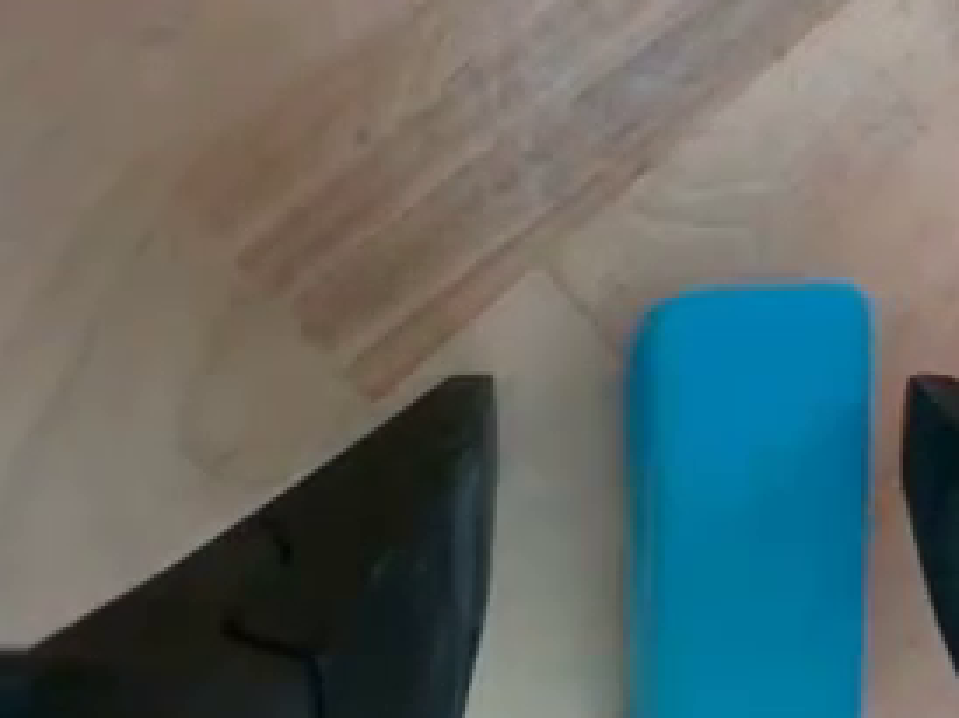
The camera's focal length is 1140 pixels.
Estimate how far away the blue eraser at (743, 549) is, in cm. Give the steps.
Actual size: about 2.2 cm
Opposite edges: (631, 549), (866, 549)
Size in pixels = 866 - 631 = 235 px
Depth = focal length * actual size / size in pixels = 1140 * 2.2 / 235 = 10.7 cm
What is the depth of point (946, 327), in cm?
11.2
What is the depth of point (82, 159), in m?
0.09
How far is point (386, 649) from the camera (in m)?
0.07
